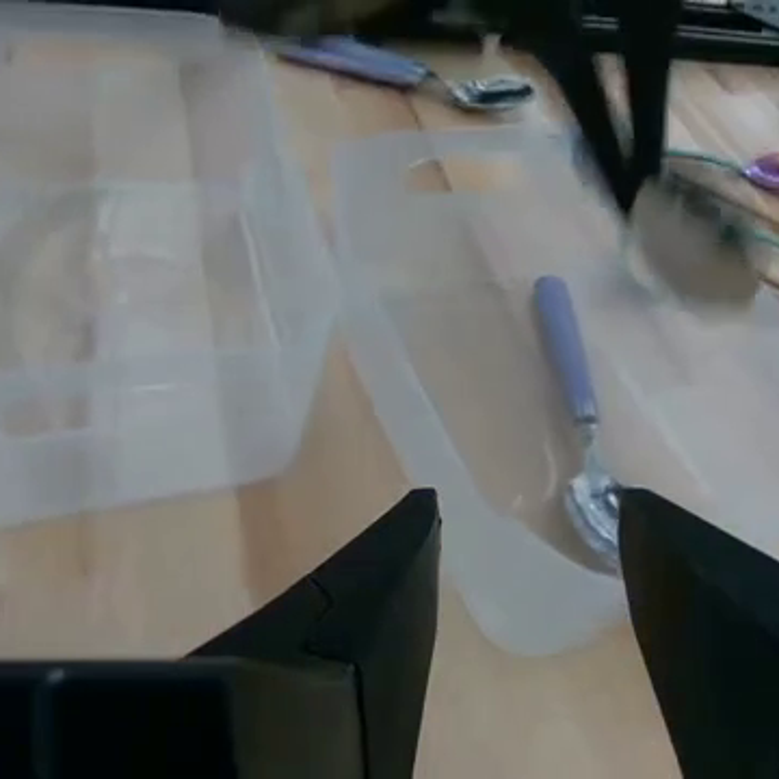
Would the handle at (552, 293) remain out ahead of the end effector after it moves 20 inches forward? Write 1 for yes and 0 for no. Answer: 0
Tell me the sideways offset of the handle at (552, 293) relative to the end effector. A rough figure will do. Answer: right by 1 inch
